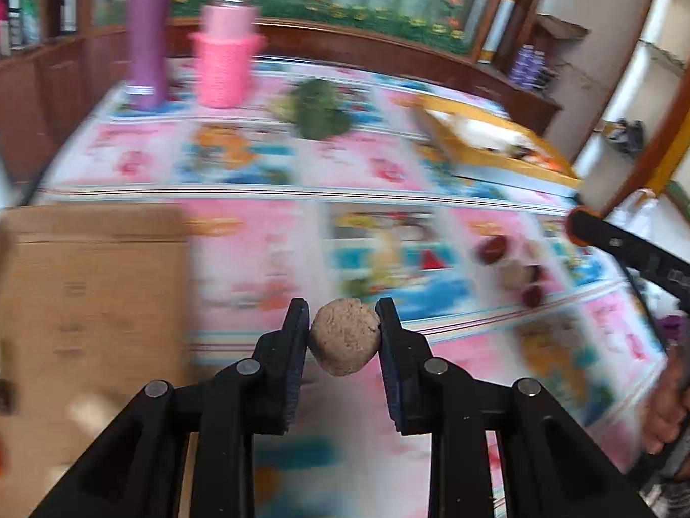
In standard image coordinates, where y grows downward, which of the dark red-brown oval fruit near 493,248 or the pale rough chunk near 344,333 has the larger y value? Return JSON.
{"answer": "the pale rough chunk"}

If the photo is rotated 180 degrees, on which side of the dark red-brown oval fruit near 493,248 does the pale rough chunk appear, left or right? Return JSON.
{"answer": "right"}

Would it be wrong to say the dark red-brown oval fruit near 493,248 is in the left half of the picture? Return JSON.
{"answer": "yes"}

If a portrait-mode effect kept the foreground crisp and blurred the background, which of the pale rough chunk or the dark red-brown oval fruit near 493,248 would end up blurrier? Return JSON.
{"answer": "the dark red-brown oval fruit"}

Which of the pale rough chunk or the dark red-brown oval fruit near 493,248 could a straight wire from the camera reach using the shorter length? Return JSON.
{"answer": "the pale rough chunk"}

